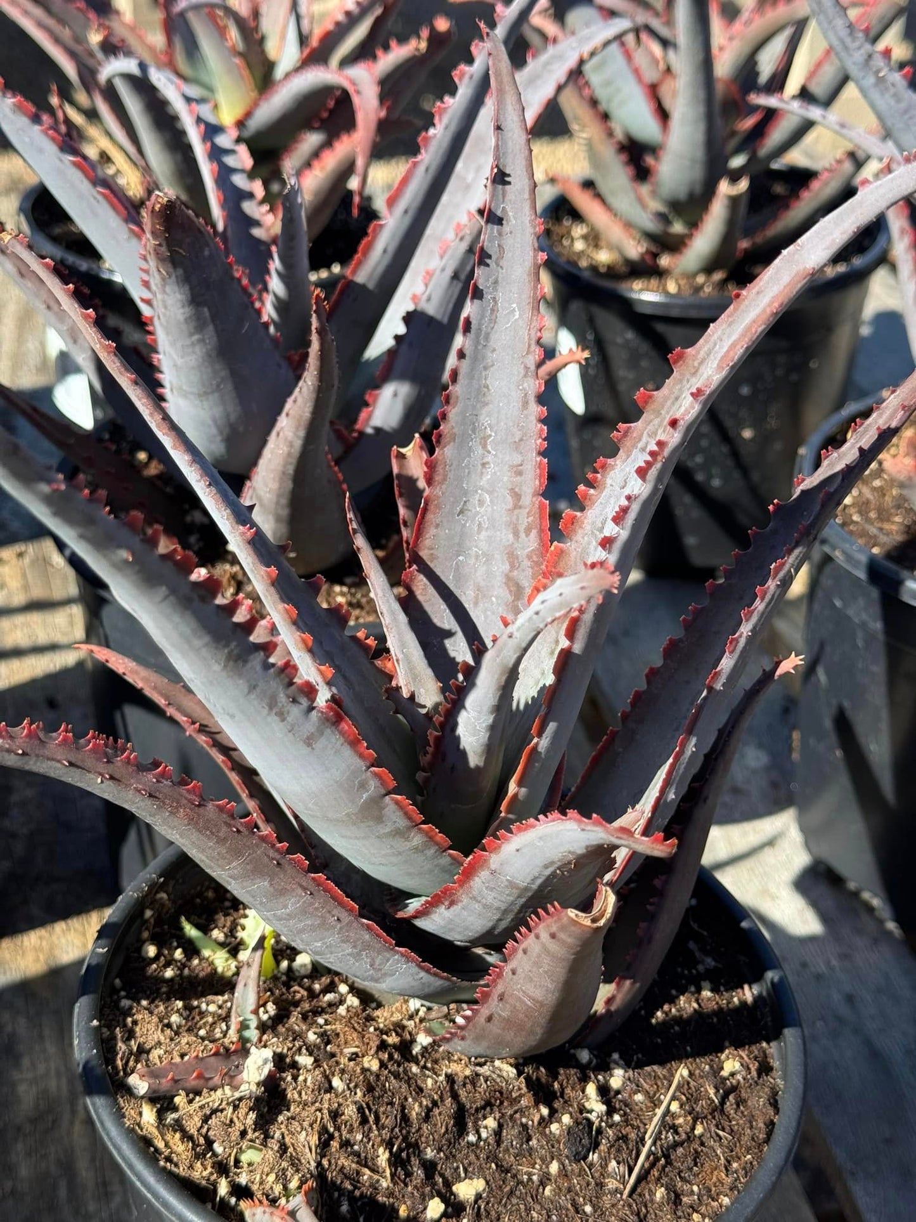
Q1. Tell me how wide the black plastic nursery pot @ [732, 420] is. Use cm. No need to be exact. Just the number.
A1. 19

Q2. Measure the pot rim @ [711, 302] for me, longest side. Use cm. No need to be exact. Just the number.
A2. 15

Q3. At what distance from the camera does the aloe leaf @ [487, 417] appear? Use cm. No need to be exact. Just the number.
A3. 56

Q4. What's the camera depth reading for the black plastic nursery pot @ [732, 420]? Use cm. No need to be exact. Just the number.
A4. 88

